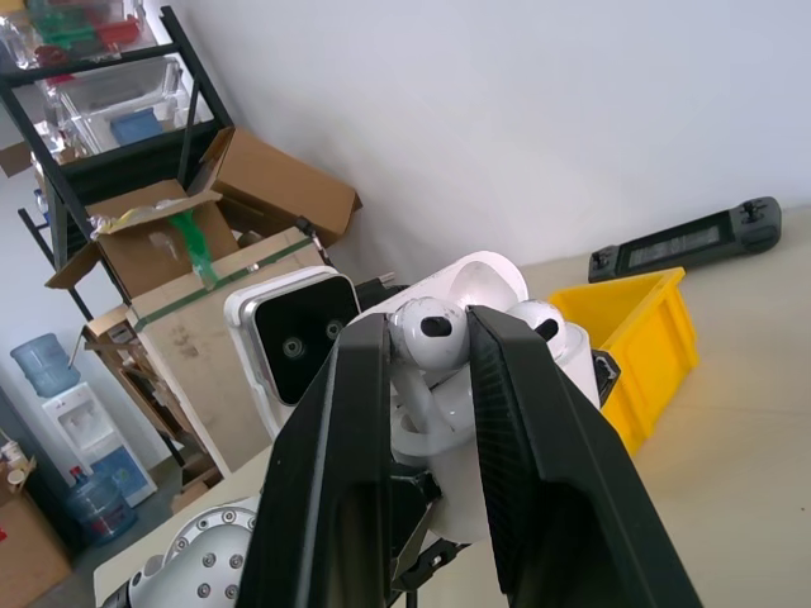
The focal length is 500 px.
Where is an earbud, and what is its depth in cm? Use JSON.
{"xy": [539, 316], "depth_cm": 12.0}
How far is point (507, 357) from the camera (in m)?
0.07
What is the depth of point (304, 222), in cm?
116.1
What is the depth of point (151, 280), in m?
1.02
